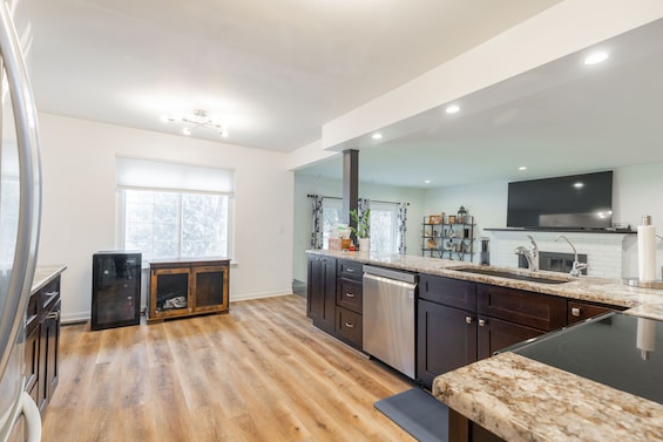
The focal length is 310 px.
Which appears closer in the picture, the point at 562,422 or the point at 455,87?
the point at 562,422

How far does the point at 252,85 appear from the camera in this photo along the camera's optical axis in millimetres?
2978

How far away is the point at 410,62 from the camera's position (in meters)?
2.51

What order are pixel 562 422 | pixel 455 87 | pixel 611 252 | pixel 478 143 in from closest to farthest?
pixel 562 422 → pixel 455 87 → pixel 478 143 → pixel 611 252

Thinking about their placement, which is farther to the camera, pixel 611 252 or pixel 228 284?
pixel 611 252

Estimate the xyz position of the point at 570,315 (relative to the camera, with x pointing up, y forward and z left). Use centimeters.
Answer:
(-49, 159, -123)

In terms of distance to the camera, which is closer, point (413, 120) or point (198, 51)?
point (198, 51)

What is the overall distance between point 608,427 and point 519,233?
7.23 m

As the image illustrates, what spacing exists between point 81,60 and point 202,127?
1.62 meters

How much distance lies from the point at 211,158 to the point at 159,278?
6.46 ft

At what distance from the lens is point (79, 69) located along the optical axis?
276cm

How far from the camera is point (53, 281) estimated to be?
2.08 metres

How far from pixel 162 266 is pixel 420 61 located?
3.72 metres

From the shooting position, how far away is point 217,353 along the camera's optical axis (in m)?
2.98

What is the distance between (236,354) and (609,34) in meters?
3.49

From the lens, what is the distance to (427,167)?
596 centimetres

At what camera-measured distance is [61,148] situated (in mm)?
3917

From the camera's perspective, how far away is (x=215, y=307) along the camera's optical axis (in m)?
4.33

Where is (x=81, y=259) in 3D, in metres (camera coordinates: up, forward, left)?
(-0.50, 3.99, 3.18)

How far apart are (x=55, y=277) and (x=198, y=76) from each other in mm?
1939

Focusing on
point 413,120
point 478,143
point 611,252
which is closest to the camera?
point 413,120

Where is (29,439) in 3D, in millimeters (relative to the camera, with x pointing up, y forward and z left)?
(-488, 691, 674)

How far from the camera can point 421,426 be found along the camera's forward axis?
1.90m
